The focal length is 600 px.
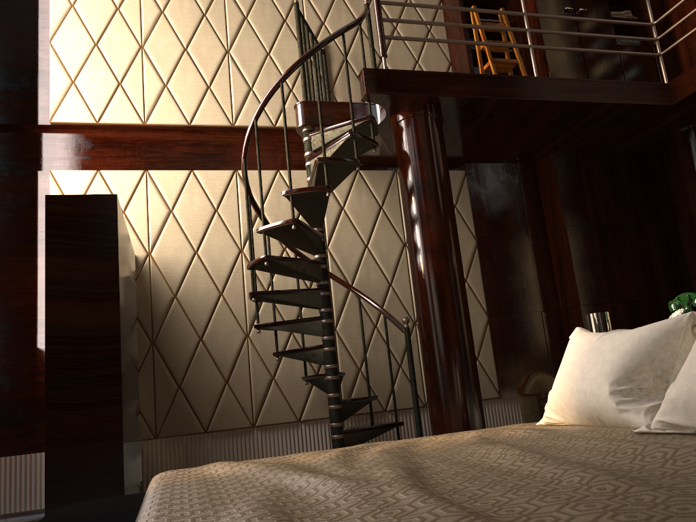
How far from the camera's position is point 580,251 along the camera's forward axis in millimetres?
4576

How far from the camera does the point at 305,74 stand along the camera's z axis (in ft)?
13.0

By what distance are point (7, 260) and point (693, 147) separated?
184 inches

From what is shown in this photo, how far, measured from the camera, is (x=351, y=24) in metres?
3.71

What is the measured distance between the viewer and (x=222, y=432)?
386 centimetres

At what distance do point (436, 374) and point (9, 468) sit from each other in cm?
253

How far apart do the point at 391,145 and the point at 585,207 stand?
1641mm

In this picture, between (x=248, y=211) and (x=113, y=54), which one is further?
(x=113, y=54)

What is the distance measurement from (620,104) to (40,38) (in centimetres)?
395

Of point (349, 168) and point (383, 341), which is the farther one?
point (383, 341)

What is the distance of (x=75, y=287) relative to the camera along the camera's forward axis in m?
2.67

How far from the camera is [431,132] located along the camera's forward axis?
3.65m

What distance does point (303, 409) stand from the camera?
4021 mm

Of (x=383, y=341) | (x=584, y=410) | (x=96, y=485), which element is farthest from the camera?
(x=383, y=341)

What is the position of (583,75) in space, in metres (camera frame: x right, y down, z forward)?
(1.85, -1.46, 4.73)

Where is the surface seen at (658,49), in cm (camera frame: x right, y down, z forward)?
(218, -148, 423)

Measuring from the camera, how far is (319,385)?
145 inches

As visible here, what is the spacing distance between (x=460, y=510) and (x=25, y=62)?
14.3 ft

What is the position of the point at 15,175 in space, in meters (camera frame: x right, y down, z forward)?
(-2.15, -0.56, 3.89)

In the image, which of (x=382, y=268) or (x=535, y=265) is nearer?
(x=382, y=268)

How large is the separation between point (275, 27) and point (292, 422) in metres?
2.92

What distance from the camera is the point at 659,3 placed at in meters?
5.10

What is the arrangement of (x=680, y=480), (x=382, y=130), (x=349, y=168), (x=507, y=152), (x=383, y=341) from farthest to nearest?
(x=507, y=152)
(x=383, y=341)
(x=382, y=130)
(x=349, y=168)
(x=680, y=480)
